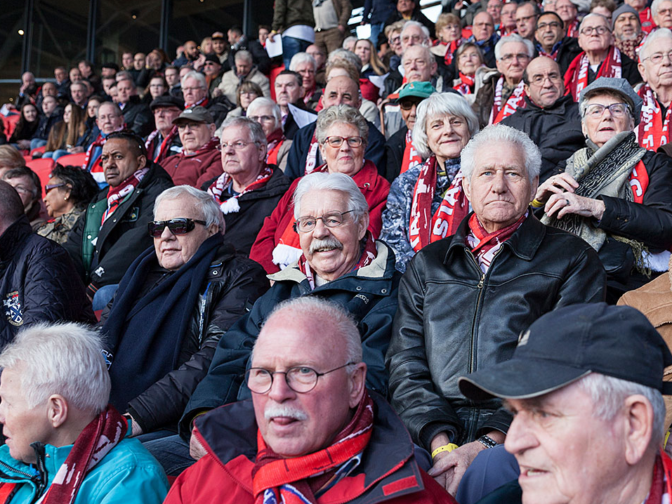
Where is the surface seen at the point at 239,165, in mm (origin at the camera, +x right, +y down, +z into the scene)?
(-584, -527, 4898)

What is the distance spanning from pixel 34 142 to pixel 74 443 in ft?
34.6

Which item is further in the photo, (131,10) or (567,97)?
(131,10)

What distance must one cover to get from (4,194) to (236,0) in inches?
475

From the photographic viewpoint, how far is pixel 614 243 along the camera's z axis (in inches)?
116

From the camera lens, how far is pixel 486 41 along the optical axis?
25.0ft

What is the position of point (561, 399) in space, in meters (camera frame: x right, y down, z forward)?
(0.39, 0.25, 1.33)

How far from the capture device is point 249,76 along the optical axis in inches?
381

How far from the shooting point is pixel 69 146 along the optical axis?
1064 centimetres

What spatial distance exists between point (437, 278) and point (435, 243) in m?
0.21

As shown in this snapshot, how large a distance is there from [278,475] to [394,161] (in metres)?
3.55

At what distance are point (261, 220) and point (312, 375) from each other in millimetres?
2887

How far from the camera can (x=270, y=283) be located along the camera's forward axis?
3.49 m

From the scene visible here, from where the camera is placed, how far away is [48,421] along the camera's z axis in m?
2.34

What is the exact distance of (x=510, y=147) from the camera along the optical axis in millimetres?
2793

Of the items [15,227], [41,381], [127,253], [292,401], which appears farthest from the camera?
[127,253]

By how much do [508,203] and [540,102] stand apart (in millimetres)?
2052

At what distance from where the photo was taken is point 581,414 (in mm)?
1319

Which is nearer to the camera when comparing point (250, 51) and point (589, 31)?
point (589, 31)

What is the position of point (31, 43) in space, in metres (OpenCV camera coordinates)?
(-6.40, -4.40, 17.42)

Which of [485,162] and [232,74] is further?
[232,74]

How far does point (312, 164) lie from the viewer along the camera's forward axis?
5131mm

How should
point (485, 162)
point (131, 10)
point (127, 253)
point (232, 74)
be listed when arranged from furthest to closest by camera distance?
point (131, 10), point (232, 74), point (127, 253), point (485, 162)
